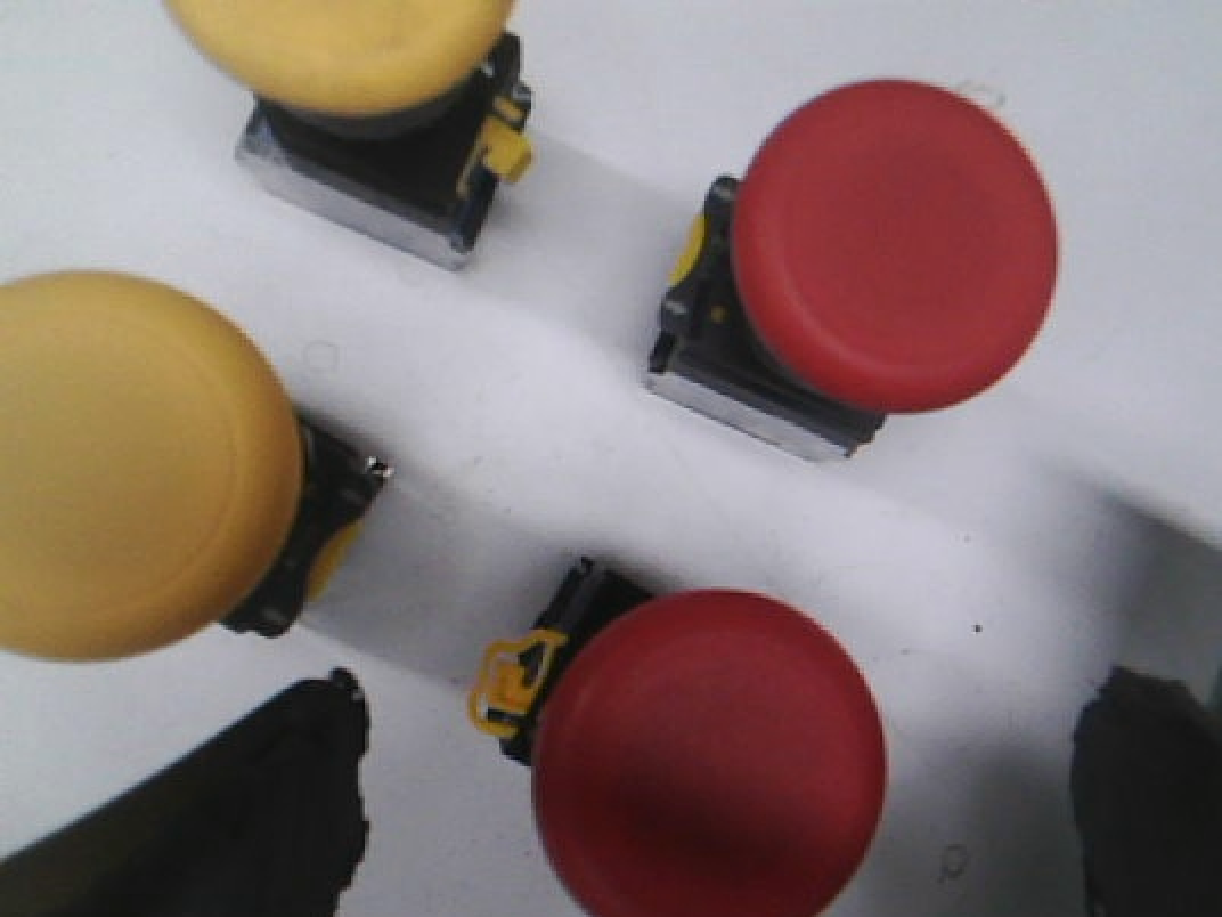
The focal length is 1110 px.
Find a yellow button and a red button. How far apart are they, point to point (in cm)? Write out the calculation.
Yellow button: pixel (149, 427), depth ≈ 10.9 cm
Red button: pixel (712, 753), depth ≈ 11.8 cm
Difference across the image ≈ 6.4 cm
Depth difference = 11.8 - 10.9 = 0.9 cm
Total distance = sqrt(difference across the image^2 + depth difference^2) = sqrt(6.4^2 + 0.9^2) = 6.5 cm
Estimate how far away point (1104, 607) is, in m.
0.210
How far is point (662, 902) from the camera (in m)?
0.115
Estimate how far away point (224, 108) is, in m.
0.185
